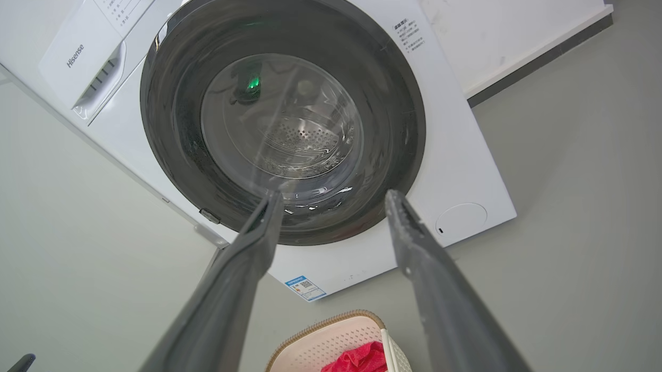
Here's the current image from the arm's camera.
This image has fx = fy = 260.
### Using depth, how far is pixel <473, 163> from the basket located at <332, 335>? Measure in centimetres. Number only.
47.8

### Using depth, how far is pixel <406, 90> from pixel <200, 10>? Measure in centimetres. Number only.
31.8

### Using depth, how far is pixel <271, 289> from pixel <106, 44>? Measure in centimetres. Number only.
93.2

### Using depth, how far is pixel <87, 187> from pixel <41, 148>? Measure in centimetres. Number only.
22.5

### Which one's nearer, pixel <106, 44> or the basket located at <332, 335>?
pixel <106, 44>

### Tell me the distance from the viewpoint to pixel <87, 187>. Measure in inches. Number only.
43.3

